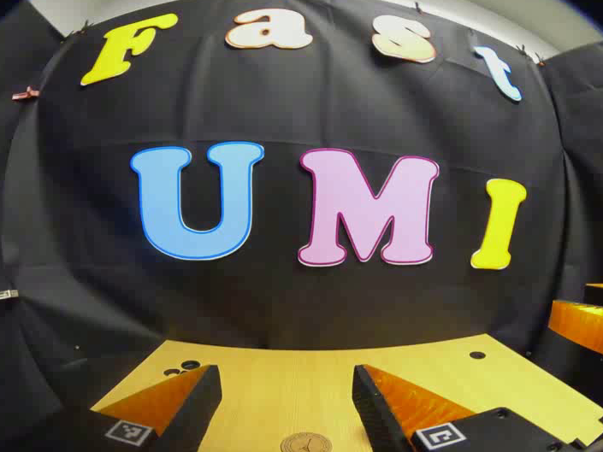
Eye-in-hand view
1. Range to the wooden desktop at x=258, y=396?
~48.5 centimeters.
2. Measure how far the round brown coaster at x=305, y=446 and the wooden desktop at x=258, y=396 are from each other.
~18.9 centimeters.
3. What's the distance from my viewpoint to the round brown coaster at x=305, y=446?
~32.9 centimeters.
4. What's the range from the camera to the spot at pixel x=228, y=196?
~60.9 centimeters.
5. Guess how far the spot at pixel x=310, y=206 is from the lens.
~63.3 centimeters.
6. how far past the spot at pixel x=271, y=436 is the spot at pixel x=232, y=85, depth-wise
~23.0 centimeters.
